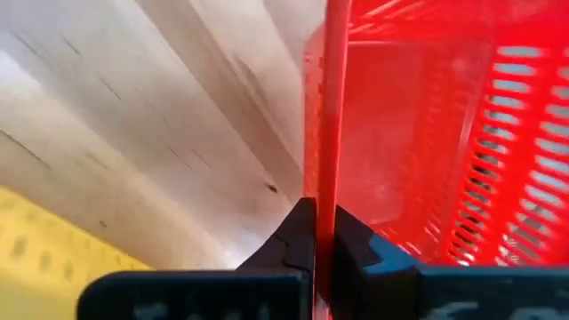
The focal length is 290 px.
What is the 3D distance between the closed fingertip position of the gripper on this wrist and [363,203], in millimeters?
100

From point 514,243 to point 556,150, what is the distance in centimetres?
6.2

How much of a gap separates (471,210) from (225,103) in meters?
0.184

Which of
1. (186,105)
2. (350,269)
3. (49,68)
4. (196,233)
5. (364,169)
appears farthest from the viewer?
(364,169)

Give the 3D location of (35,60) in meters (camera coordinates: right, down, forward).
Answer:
(-0.088, -0.035, 0.099)

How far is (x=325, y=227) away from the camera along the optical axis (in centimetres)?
7.7

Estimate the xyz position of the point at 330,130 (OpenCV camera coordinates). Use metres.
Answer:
(0.010, -0.008, 0.070)

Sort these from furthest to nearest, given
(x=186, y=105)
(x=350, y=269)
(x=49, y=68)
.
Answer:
1. (x=186, y=105)
2. (x=49, y=68)
3. (x=350, y=269)

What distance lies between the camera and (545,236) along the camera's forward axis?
167 millimetres

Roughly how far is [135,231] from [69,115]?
5.9 centimetres

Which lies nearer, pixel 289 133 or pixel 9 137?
pixel 9 137

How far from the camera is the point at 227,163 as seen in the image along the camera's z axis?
14.9 centimetres

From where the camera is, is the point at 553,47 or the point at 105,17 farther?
the point at 553,47

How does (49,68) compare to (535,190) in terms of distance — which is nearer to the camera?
(49,68)

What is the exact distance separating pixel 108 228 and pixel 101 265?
0.017m

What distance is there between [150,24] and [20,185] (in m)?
0.079

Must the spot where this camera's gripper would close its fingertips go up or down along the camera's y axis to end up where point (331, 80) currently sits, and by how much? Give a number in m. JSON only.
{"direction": "up", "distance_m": 0.037}

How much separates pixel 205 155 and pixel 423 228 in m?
0.170

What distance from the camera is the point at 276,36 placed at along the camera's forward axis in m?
0.140

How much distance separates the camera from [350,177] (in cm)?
19.1

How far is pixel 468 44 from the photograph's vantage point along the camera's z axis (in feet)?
0.595

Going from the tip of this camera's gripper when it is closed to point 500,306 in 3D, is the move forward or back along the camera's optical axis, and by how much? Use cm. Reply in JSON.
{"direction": "back", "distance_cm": 7.4}

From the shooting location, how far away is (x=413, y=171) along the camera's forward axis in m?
0.207

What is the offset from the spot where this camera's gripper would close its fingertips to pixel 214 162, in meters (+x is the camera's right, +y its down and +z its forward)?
(-0.048, -0.018, 0.036)

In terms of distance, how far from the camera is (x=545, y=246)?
0.548 ft

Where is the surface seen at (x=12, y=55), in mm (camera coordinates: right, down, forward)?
(-93, -35, 96)

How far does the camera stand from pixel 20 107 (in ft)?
0.331
